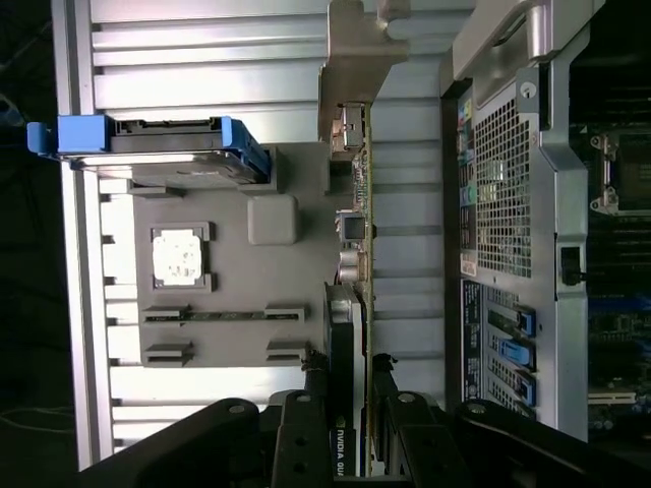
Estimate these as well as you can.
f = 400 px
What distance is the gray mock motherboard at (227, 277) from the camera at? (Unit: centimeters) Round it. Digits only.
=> 38
